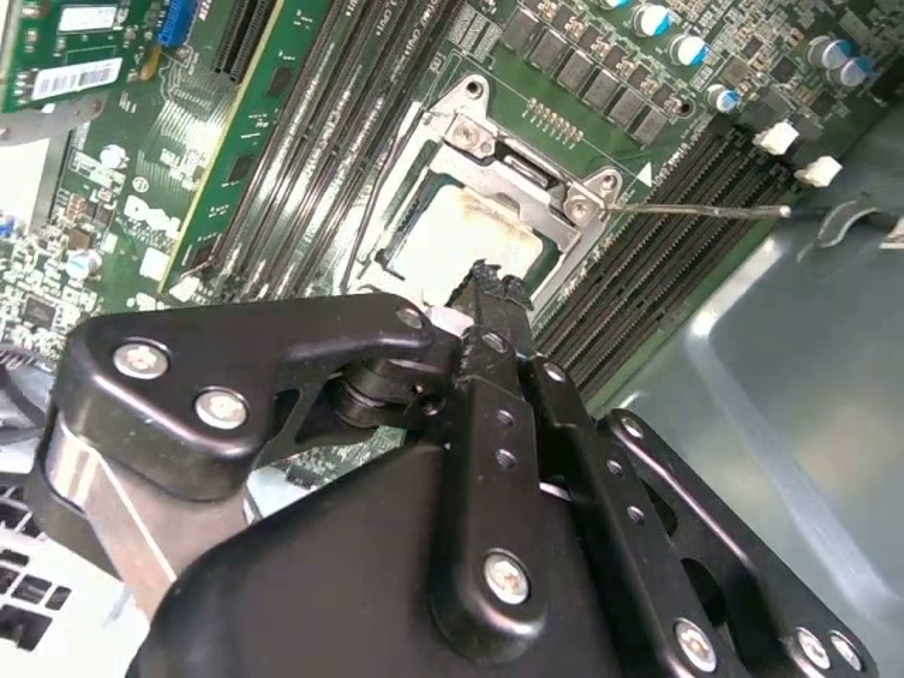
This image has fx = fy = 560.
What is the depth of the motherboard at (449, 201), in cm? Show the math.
True size ≈ 26.4 cm
Edges: (44, 201), (795, 201)
Size in the image = 795 - 44 = 751 px
Depth = focal length * true size / size in the image = 560 * 26.4 / 751 = 19.7 cm
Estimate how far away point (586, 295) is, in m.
0.215
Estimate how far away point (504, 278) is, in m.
0.166
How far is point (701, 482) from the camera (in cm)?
11.2
